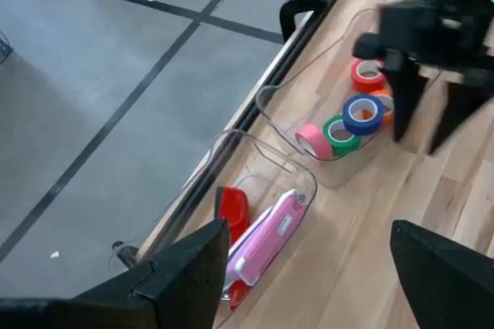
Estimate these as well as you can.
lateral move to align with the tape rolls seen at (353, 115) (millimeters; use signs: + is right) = 99
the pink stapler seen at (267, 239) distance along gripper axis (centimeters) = 24.9
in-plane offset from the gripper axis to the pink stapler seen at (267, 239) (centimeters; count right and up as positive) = [-2.9, -14.2]
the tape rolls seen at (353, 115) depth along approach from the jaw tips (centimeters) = 40.9
